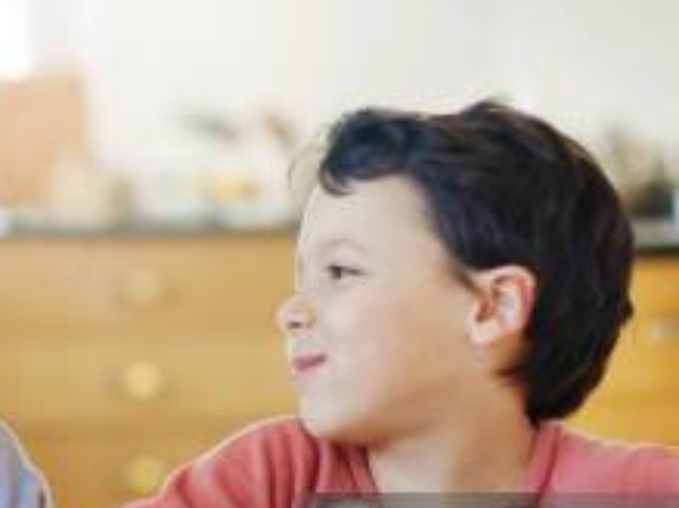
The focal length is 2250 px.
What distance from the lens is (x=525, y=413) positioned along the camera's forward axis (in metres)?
1.47

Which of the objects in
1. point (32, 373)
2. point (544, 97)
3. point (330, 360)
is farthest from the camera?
point (544, 97)

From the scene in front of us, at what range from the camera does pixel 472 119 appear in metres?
1.45

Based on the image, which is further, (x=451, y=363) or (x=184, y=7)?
(x=184, y=7)

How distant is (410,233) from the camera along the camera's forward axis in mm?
1425

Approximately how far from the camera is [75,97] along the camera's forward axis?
4419 mm

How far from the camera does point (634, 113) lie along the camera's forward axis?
15.2ft

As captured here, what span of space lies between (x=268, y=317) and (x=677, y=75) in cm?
117

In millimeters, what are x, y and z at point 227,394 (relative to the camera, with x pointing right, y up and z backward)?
(-195, -247, -3949)

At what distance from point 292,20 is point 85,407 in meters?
1.05

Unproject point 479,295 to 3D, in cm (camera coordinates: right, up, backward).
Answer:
(9, -3, -143)

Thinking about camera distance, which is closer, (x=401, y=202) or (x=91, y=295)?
(x=401, y=202)

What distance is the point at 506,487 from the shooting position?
1.44 m

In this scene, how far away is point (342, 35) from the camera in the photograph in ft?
15.0

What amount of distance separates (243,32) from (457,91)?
0.45 m

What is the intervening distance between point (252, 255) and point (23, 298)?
407 mm

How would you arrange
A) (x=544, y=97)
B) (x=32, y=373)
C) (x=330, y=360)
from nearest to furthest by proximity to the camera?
(x=330, y=360), (x=32, y=373), (x=544, y=97)

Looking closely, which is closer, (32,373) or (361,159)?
(361,159)

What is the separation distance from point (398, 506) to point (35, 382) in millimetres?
2542

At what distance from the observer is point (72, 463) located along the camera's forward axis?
3.92 meters

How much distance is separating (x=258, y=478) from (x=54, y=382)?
2.53m

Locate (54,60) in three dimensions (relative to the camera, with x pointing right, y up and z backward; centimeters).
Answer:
(-58, 40, -458)

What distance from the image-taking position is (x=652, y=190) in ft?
14.0
